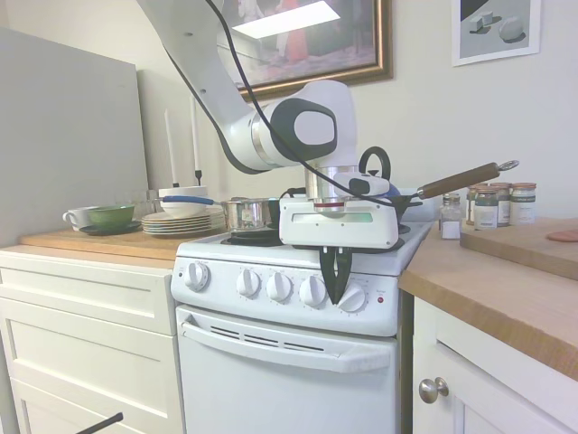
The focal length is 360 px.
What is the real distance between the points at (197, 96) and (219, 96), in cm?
3.3
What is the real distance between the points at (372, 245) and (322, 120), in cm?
19.6
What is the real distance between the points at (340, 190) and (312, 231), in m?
0.09
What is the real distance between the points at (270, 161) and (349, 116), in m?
0.14
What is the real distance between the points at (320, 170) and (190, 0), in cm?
27.0
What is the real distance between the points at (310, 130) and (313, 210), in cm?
14.8
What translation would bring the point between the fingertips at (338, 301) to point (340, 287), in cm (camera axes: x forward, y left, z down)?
-1.8, -0.1, -2.6
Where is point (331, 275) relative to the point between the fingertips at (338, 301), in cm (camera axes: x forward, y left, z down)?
-1.2, 1.2, -4.6
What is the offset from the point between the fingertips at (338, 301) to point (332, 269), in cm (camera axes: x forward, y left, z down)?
-1.1, 1.0, -5.4
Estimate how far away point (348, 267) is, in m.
0.58
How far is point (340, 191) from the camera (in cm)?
52.9
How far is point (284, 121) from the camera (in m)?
0.46
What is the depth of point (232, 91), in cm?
54.1
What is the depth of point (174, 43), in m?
0.45
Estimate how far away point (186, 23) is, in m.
0.41
